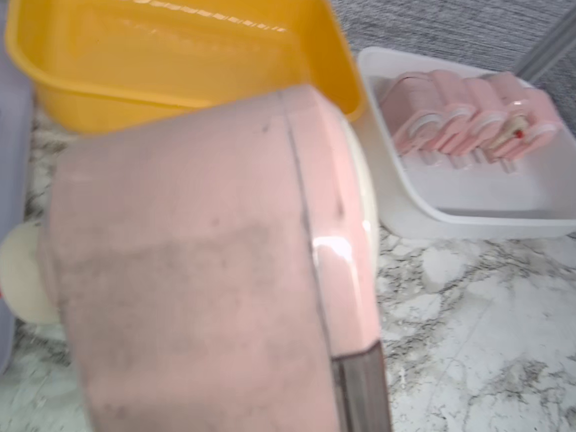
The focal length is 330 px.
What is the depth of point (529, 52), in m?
0.686
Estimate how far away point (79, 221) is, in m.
0.058
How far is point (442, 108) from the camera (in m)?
0.395
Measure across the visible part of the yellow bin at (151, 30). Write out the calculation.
Actual size ≈ 35.5 cm
Opposite edges: (5, 36), (343, 36)
Size in the image = 343 - 5 = 338 px
